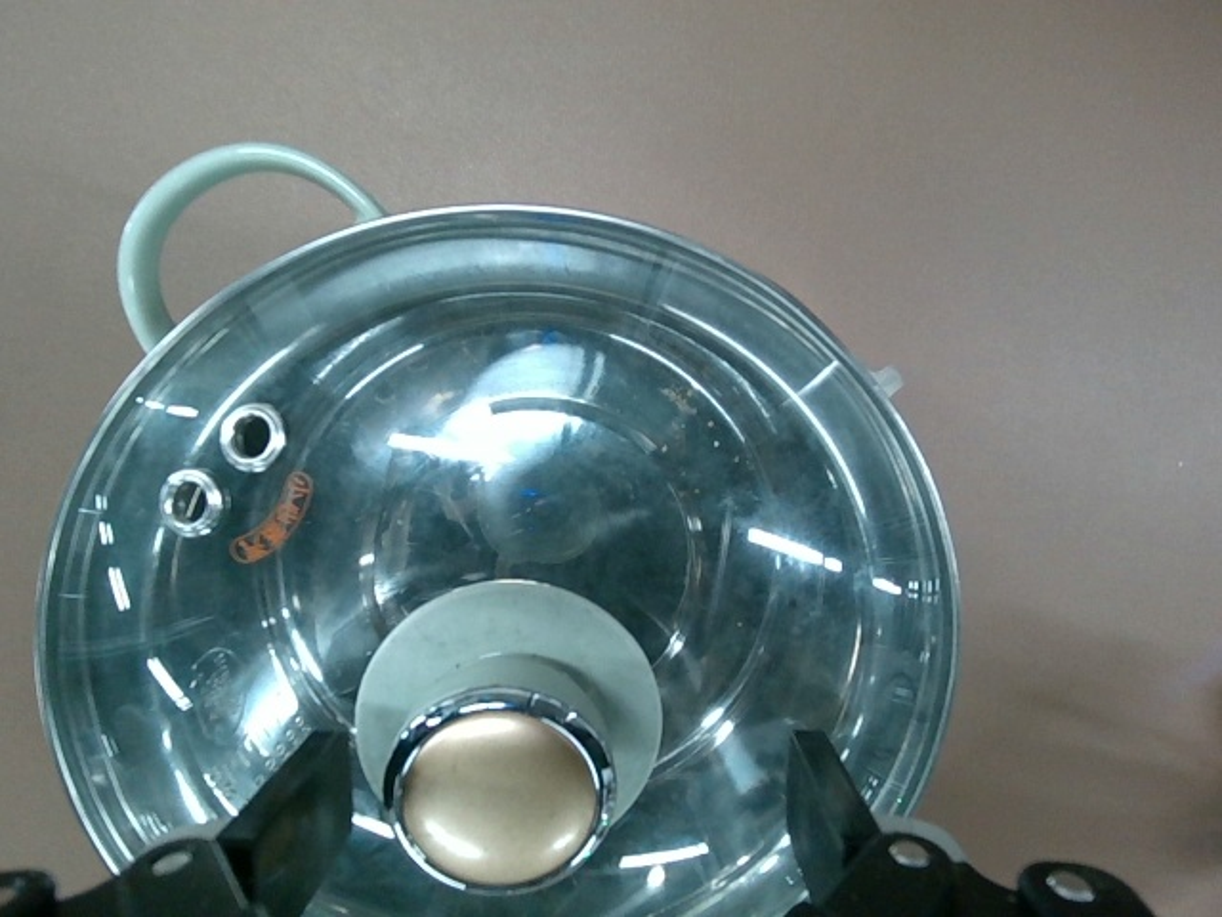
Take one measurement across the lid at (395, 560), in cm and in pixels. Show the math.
True span ~ 23.5 cm
Edge pixels: (51, 557), (954, 567)
Span in the image = sqrt((954 - 51)**2 + (567 - 557)**2) = 903 px
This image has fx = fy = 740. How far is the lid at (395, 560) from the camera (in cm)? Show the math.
Depth = focal length * true span / span in the image = 740 * 23.5 / 903 = 19.3 cm
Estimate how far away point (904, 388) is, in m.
0.335
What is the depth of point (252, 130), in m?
0.297
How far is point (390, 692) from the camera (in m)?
0.162
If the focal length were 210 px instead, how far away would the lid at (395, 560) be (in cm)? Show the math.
Depth = focal length * true span / span in the image = 210 * 23.5 / 903 = 5.5 cm
